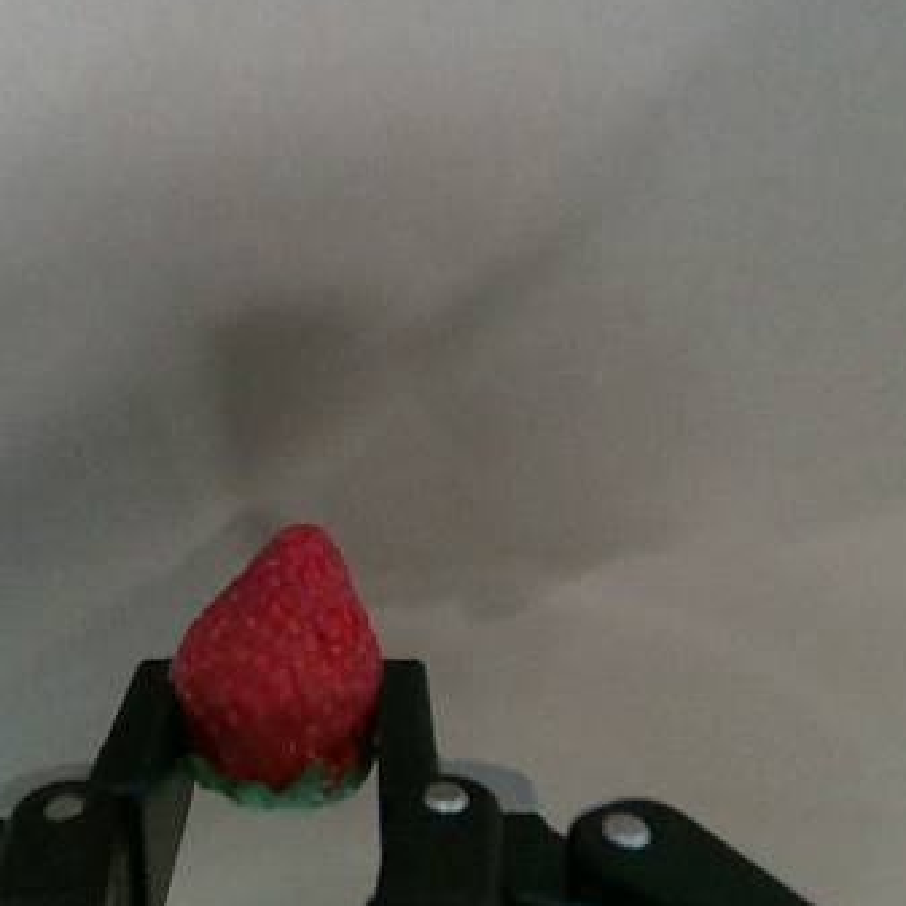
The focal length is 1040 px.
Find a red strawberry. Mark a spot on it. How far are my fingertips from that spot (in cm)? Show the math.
Where the fingertips would meet: at (282, 711), depth ≈ 16.4 cm
Red strawberry: at (275, 670), depth ≈ 13.6 cm
Ahead = object depth − fingertip depth = 13.6 − 16.4 = -2.8 cm
Right of the fingertips ≈ 0.1 cm
Down from the fingertips ≈ -1.6 cm
Total distance = √(ahead² + right² + down²) = √((-2.8)² + 0.1² + (-1.6)²) = 3.2 cm
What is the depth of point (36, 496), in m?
0.18
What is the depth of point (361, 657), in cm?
14.2
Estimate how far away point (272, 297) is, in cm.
16.5
